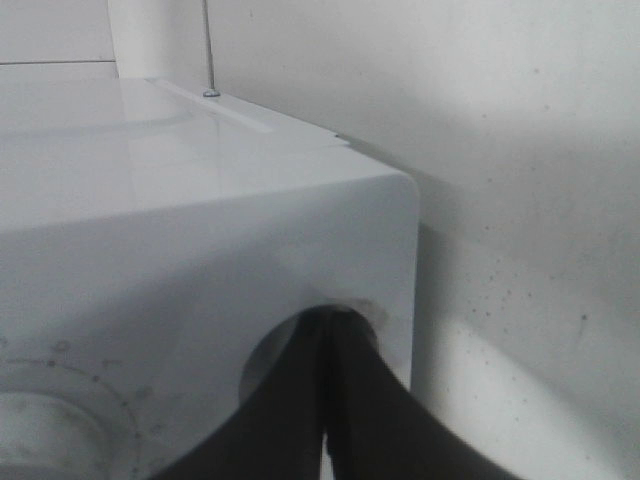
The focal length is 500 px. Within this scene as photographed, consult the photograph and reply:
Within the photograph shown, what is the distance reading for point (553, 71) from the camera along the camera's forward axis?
0.101 m

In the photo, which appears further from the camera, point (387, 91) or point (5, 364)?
point (387, 91)

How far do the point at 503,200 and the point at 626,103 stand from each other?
34 mm

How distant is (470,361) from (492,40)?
3.22 inches

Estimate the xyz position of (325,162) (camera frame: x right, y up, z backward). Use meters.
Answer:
(0.001, 0.014, -0.120)

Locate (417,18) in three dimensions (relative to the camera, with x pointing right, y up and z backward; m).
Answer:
(0.026, 0.055, -0.136)

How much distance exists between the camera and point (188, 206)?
92mm

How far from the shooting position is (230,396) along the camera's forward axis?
0.107 meters

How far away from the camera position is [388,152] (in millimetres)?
157

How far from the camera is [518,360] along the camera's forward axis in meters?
0.120

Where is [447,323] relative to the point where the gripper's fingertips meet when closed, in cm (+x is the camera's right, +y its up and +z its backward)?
(3.6, 0.2, -2.2)

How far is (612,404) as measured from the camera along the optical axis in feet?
0.325

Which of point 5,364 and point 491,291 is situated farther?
point 491,291

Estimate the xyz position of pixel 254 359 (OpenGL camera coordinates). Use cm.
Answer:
(-1.4, -3.0, -10.7)

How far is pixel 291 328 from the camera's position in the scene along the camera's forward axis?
0.355 feet

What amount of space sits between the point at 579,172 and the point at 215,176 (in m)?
0.074

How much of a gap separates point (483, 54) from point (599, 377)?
0.074 m

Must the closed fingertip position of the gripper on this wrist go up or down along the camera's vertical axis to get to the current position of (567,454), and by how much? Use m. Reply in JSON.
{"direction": "down", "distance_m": 0.020}

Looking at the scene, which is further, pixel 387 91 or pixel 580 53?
pixel 387 91

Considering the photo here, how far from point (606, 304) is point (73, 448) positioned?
0.324 feet

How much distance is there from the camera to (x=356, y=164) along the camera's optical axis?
0.119 m

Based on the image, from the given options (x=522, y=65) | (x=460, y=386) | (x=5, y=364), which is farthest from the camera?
(x=460, y=386)

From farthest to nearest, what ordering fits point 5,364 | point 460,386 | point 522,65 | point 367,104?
point 367,104 > point 460,386 > point 522,65 > point 5,364

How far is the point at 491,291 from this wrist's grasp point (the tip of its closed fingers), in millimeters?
45

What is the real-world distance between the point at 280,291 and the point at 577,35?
7.6 cm

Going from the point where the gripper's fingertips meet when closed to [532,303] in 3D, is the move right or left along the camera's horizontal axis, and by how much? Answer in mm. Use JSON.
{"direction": "right", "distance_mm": 48}

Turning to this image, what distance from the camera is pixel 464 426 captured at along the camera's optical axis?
14.2 centimetres
